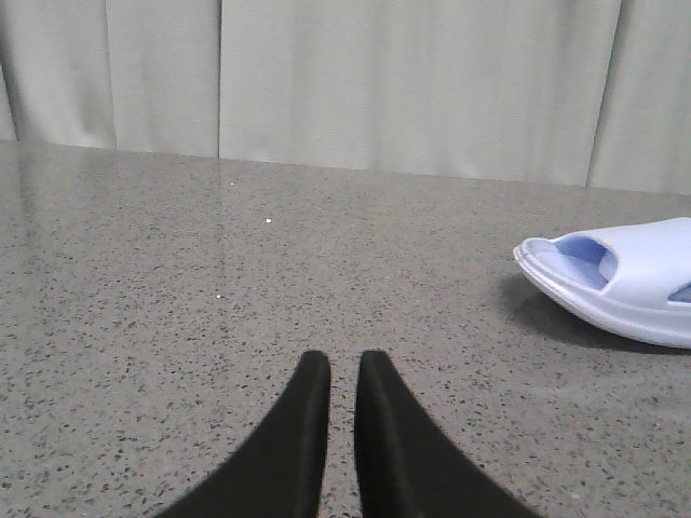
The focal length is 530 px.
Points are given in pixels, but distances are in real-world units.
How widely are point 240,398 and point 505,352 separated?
14.7 centimetres

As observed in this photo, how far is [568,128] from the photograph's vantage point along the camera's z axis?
0.61 meters

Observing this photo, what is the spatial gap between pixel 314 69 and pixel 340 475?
465 millimetres

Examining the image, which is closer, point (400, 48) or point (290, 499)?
point (290, 499)

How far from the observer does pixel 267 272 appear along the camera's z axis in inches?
14.32

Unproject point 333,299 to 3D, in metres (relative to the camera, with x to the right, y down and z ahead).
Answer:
(-0.008, 0.039, 0.336)

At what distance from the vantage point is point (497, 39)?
0.58 m

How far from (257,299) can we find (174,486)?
141 millimetres

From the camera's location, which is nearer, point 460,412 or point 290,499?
point 290,499

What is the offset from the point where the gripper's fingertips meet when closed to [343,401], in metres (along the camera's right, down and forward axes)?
(-0.001, 0.043, 0.131)

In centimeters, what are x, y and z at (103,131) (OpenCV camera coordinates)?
(-27.3, -12.0, 60.3)

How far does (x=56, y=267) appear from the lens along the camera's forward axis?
1.145 ft

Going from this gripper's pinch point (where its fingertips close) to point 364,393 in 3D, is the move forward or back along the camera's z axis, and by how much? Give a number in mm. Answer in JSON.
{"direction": "back", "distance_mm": 20}

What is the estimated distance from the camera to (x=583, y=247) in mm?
342

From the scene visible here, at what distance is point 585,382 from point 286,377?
15.3 centimetres

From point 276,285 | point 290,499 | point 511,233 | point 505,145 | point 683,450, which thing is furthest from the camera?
point 505,145

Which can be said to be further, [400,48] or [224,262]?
[400,48]

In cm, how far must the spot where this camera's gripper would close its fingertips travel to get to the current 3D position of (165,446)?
13.2

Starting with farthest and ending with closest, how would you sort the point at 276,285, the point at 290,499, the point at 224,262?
the point at 224,262, the point at 276,285, the point at 290,499

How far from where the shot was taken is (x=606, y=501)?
0.21m

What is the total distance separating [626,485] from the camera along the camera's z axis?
0.22 metres

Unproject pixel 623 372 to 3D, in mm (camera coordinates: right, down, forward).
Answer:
(147, 72, 286)

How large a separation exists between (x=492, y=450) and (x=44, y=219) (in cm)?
36.9

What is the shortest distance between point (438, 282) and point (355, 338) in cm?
9.8

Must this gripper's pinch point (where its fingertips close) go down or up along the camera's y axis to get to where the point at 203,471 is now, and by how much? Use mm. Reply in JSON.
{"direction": "down", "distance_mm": 56}

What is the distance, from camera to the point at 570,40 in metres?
0.57

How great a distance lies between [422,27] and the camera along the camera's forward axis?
0.57 meters
